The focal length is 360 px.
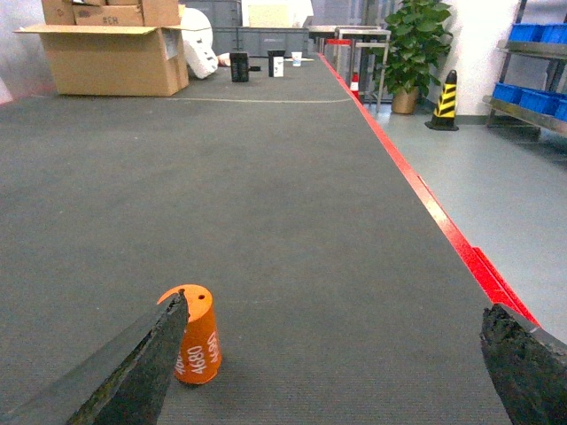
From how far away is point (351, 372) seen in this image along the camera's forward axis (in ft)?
1.070

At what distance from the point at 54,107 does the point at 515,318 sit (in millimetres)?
1532

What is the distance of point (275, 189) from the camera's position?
26.63 inches

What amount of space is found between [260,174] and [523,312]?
0.508 metres

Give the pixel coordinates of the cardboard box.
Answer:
(110, 49)

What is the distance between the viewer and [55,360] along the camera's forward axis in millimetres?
333

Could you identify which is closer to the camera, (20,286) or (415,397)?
(415,397)

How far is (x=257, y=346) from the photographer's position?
1.146 feet

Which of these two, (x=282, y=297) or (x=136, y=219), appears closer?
(x=282, y=297)

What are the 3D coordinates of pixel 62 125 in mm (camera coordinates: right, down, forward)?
(-676, -287, 1045)

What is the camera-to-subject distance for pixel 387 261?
0.478 meters

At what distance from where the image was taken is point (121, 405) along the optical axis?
0.241ft

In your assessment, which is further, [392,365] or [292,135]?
[292,135]

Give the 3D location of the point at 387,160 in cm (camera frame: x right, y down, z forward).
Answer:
(22.8, -14.1, 82.2)

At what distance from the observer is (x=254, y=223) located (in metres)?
0.557

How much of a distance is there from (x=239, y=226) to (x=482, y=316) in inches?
18.69

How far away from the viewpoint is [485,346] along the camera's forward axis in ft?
0.318

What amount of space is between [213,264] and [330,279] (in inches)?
6.00
